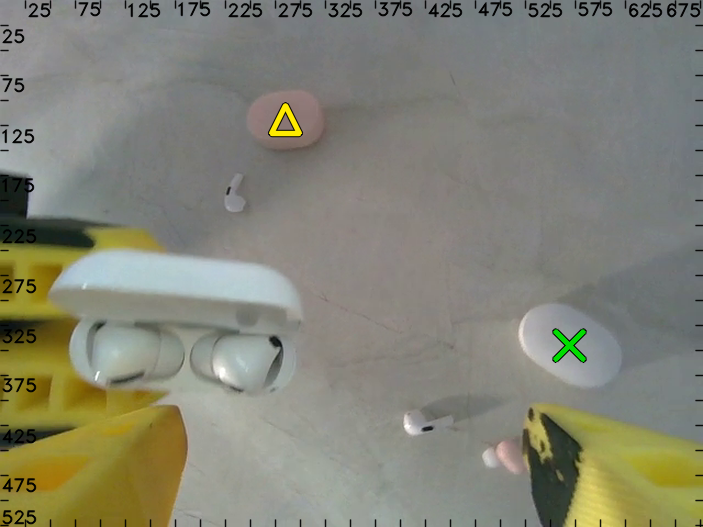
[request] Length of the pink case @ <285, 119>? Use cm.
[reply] 6.1 centimeters
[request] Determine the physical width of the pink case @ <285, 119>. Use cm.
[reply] 4.4 centimeters
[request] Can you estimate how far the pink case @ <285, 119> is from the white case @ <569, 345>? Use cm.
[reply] 25.0 centimeters
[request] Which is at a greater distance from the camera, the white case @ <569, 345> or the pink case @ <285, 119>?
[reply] the pink case
